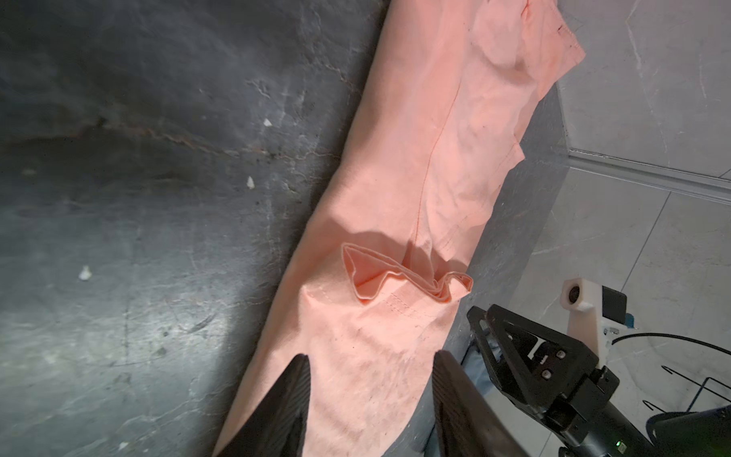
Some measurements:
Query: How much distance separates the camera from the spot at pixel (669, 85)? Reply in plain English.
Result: The depth at the spot at pixel (669, 85) is 315 millimetres.
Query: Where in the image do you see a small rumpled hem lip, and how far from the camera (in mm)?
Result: (404, 273), 167 millimetres
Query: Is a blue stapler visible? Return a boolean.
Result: False
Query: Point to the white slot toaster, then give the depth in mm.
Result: I can't answer that: there isn't a white slot toaster in the photo.
